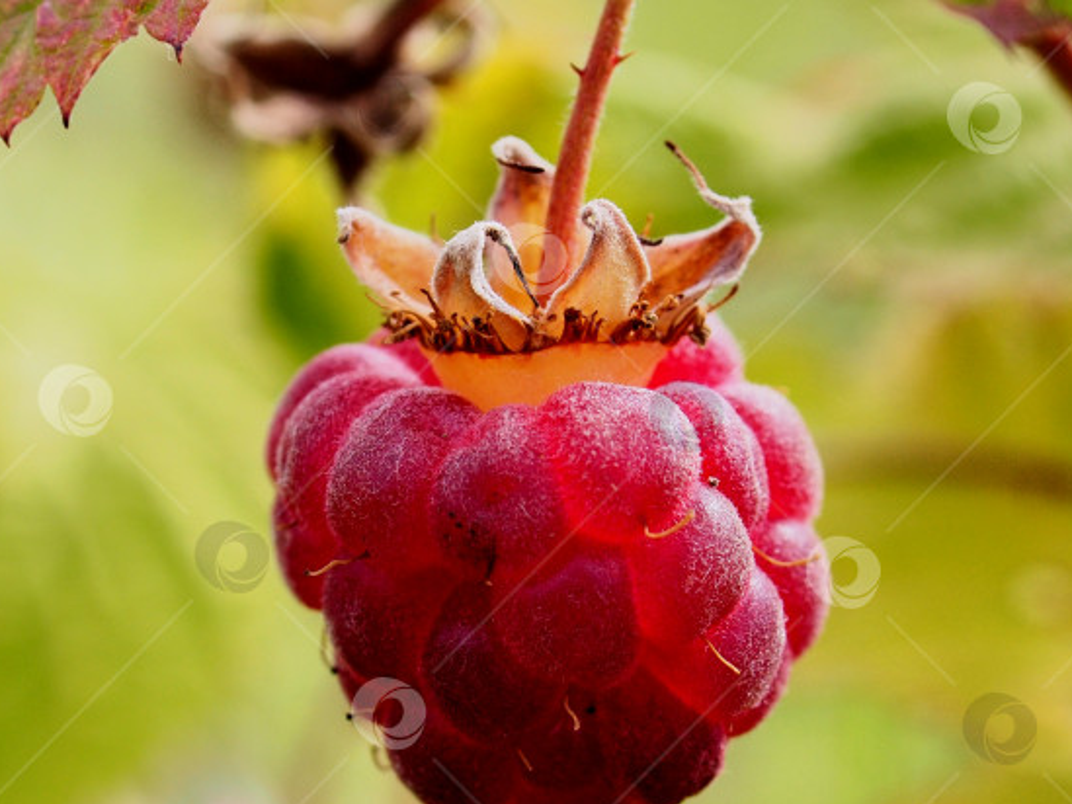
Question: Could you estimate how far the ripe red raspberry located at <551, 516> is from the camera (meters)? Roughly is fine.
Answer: Maybe 0.08 meters.

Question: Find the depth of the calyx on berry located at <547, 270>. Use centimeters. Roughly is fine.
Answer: 9 centimeters.

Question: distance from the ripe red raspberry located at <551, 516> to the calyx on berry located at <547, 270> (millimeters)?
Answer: Roughly 10 millimeters.

